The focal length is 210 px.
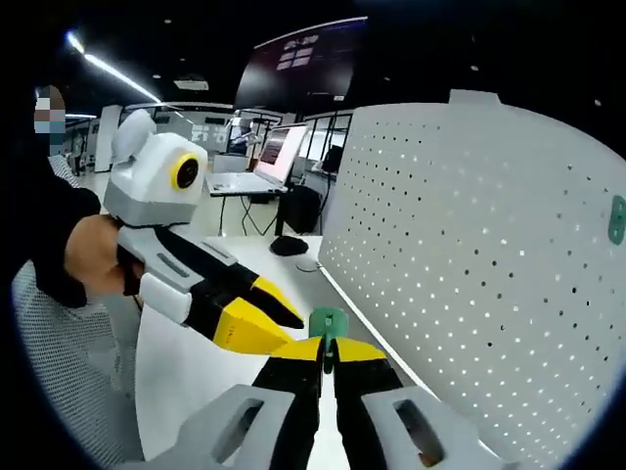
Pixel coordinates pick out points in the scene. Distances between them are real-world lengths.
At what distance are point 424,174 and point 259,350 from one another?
0.872 ft

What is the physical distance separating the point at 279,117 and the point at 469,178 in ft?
18.885

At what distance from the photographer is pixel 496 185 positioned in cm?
15.7

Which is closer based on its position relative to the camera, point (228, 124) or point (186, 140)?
point (186, 140)

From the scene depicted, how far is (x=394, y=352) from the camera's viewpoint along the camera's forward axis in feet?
0.923

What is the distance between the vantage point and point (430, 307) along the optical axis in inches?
9.11

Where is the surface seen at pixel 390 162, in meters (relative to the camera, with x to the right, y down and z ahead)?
(0.103, -0.122, 0.295)

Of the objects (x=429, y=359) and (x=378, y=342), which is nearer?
(x=429, y=359)

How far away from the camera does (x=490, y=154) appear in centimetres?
15.7

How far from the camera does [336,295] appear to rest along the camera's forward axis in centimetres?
40.5

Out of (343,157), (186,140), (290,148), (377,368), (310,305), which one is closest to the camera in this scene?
(377,368)

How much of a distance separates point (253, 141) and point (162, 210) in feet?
14.970

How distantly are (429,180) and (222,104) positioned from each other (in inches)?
246.00

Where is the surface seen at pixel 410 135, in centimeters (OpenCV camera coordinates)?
(12.5, -15.3, 25.6)

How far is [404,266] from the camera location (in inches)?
10.82

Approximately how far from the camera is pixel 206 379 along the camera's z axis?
0.580ft

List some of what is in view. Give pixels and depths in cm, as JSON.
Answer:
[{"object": "perforated mounting plate", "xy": [488, 255], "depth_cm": 16.9}, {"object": "bench", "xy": [186, 372], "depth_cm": 17.2}, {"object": "green hook assembly", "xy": [328, 323], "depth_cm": 12.3}]

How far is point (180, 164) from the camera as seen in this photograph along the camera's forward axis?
0.102m
